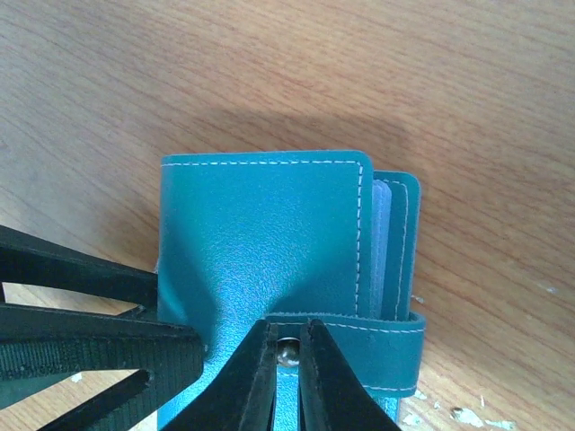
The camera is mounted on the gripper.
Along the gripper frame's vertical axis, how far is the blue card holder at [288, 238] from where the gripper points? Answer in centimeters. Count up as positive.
2.2
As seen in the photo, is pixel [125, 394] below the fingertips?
yes
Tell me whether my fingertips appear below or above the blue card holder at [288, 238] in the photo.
below
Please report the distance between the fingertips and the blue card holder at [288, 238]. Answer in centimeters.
2.6
